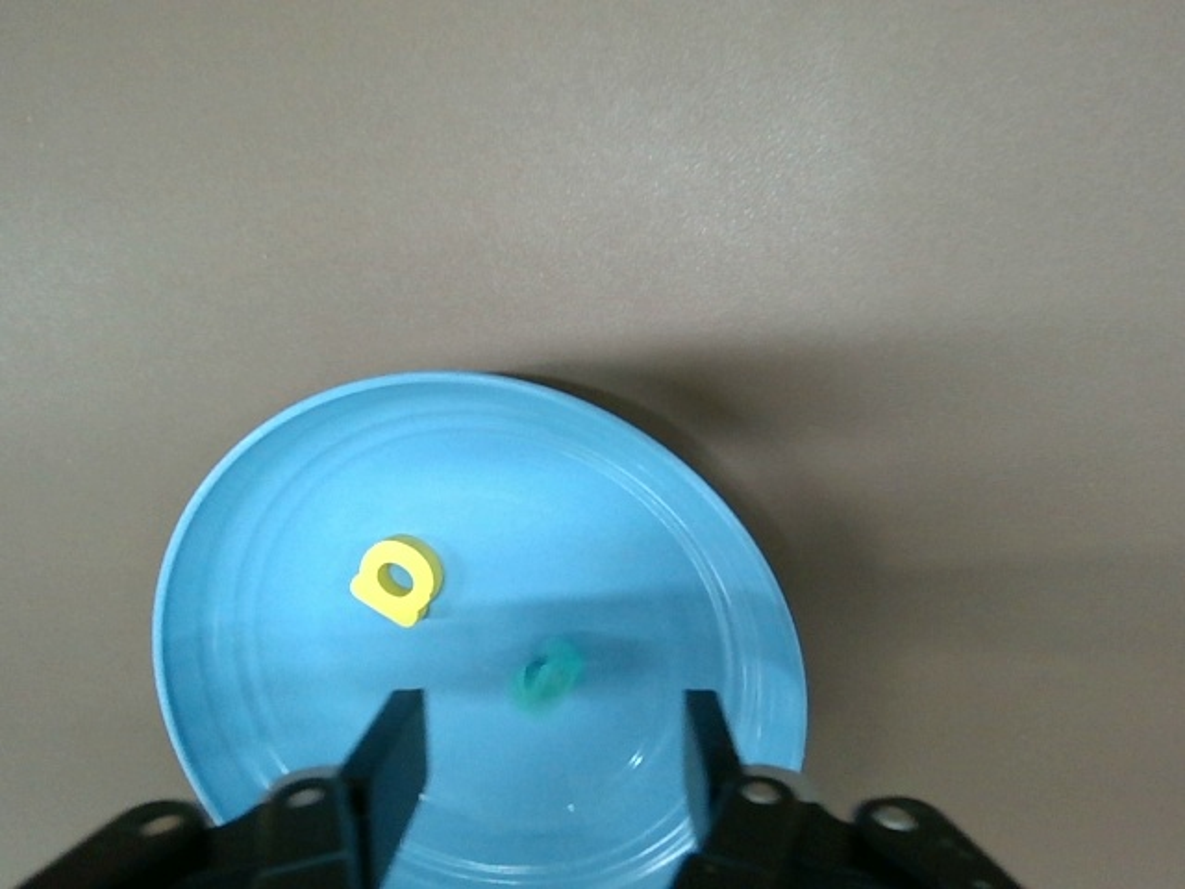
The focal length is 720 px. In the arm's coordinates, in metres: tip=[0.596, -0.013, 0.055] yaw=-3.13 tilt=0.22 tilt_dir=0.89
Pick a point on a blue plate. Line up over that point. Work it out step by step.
Blue plate: at (278, 519)
Spot straight below the gripper: (589, 614)
Offset right in the picture: about -0.096 m
Offset up in the picture: about 0.027 m
Picture right, in the arm's axes = (cos(yaw), sin(yaw)) = (cos(-3.13), sin(-3.13)) = (-1.000, -0.012)
Picture up, in the arm's axes = (-sin(yaw), cos(yaw)) = (0.012, -1.000)
Move = offset right * picture right + offset up * picture up = -0.096 * (-1.000, -0.012) + 0.027 * (0.012, -1.000) = (0.096, -0.026) m
New position = tip + move = (0.596, -0.013) + (0.096, -0.026) = (0.692, -0.039) m
Distance to move = sqrt(0.096^2 + (-0.026)^2) = 0.099 m
Lined up before the move (within 0.02 m)? 0.099 >= 0.02, so no
